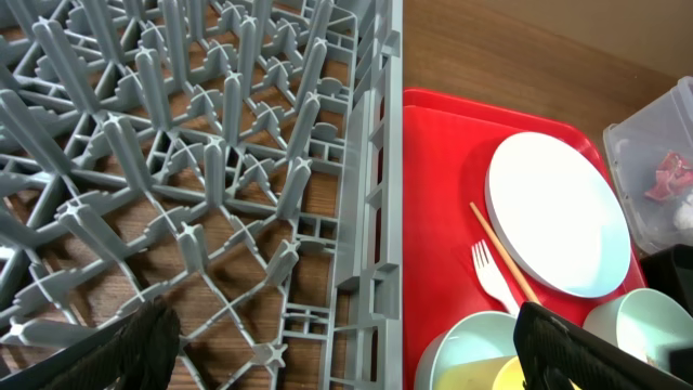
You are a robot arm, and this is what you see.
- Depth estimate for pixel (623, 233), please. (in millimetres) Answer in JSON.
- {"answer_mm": 379}
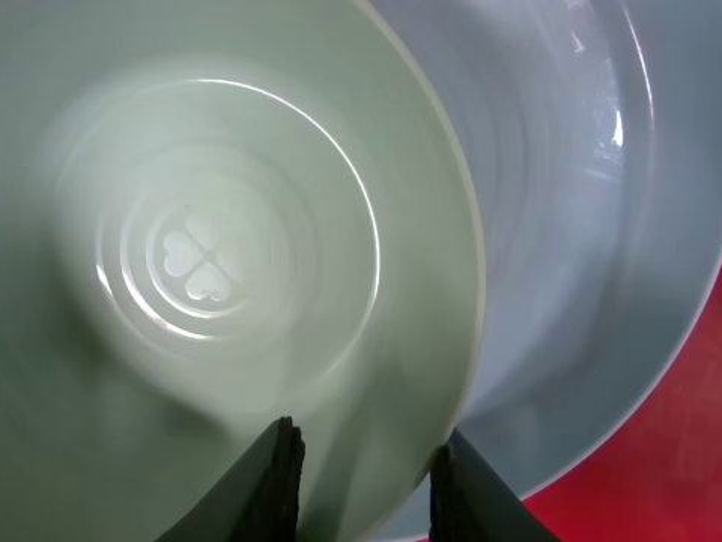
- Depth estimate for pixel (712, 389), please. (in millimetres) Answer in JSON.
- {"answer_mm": 135}
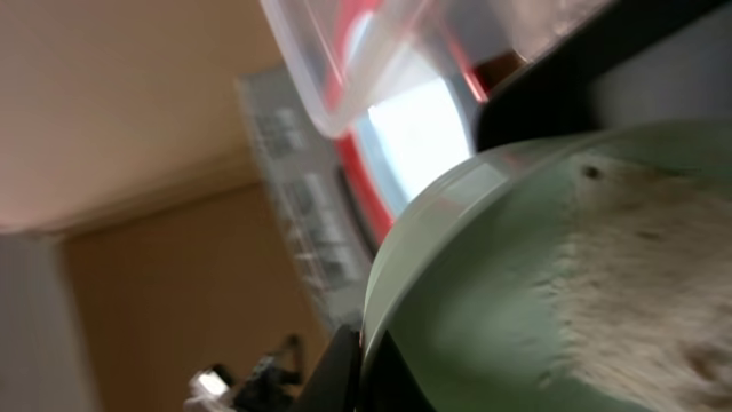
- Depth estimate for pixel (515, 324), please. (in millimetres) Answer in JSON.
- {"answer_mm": 138}
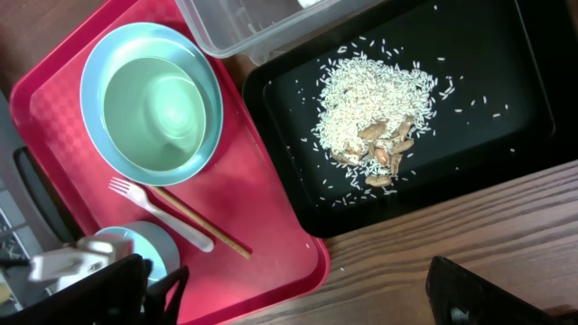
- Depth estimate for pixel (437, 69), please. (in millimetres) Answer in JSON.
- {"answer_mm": 283}
